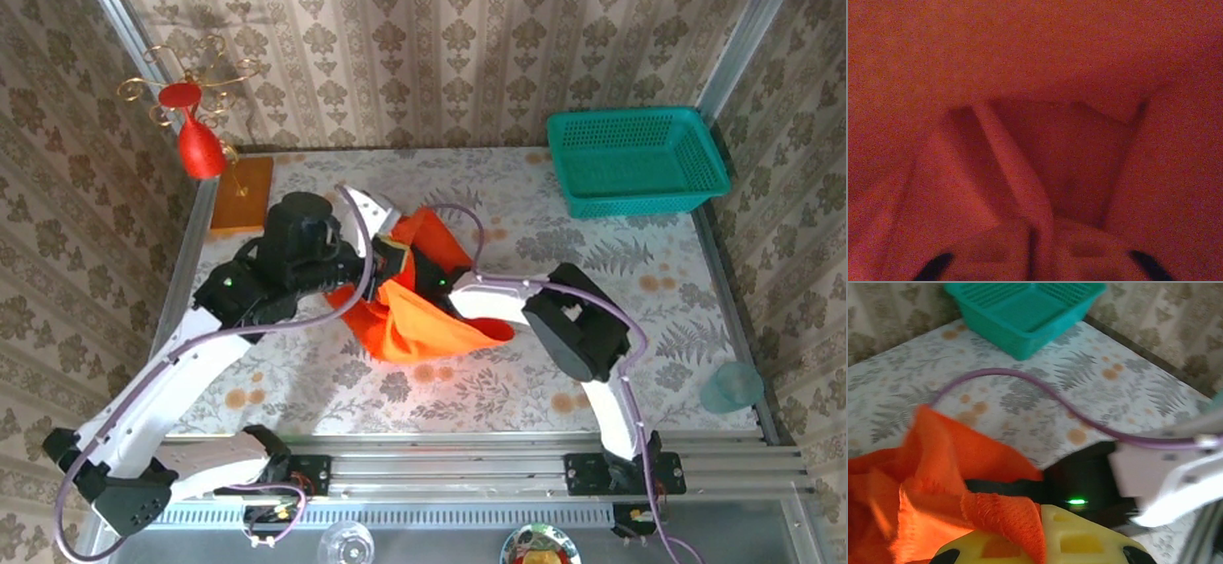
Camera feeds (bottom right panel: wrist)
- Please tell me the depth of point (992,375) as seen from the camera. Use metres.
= 0.580
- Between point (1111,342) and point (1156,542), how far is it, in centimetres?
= 51.5
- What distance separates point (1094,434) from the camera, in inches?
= 20.6
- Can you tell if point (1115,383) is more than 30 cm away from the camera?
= Yes
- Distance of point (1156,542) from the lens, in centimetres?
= 41.5
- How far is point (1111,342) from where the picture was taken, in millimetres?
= 714
